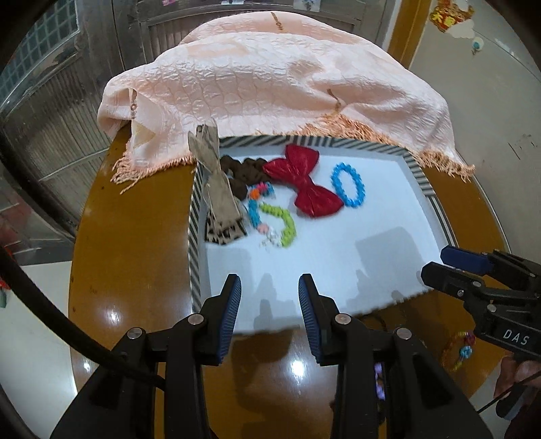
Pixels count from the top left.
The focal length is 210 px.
> Depth of the brown scrunchie near (243, 172) from the viewer in centimetres?
approximately 23.6 centimeters
> quick q: the round brown table near (135, 236) under 50 centimeters from the cam?
yes
> Which is closer: the striped-rim white tray near (193, 236), the peach fringed cloth near (271, 84)?
the striped-rim white tray
> Tell me how far it is between the red bow near (306, 183) and the brown scrunchie near (243, 172). Give it in centimetres.
approximately 7.5 centimeters
> So how far away from us is the leopard-print ribbon near (219, 188) in this picture in centimetres?
approximately 20.2 centimeters
> does the red bow near (306, 183) exceed 10 centimeters in distance from the camera
yes
> Estimate how far from the lens the spot at (339, 165) is. Give it in centimetres.
approximately 27.5 centimeters
